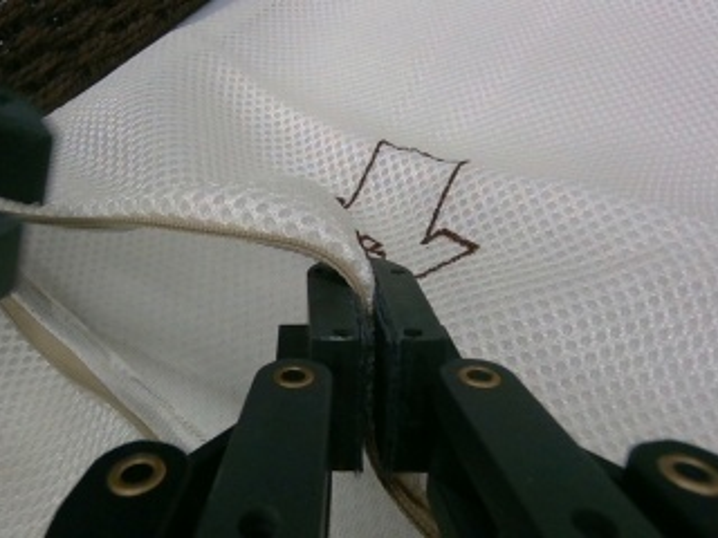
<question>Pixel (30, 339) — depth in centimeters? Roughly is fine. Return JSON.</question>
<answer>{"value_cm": 14}</answer>
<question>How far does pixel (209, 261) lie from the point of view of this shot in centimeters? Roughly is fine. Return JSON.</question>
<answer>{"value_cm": 16}</answer>
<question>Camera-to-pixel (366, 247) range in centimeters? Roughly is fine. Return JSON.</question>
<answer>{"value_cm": 17}</answer>
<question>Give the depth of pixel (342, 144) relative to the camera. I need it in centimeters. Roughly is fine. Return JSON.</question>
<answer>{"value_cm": 19}</answer>
